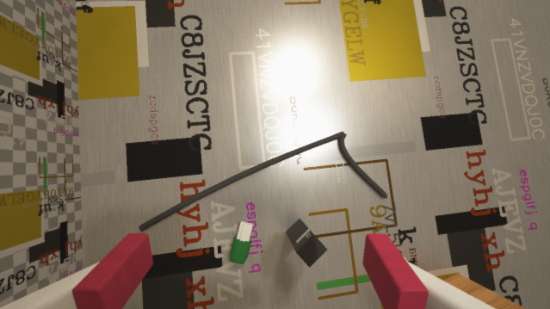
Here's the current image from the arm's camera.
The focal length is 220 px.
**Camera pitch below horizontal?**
84°

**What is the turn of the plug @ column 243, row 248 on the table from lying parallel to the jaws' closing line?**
76°

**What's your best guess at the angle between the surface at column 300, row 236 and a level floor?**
90°

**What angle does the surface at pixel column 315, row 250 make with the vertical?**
90°

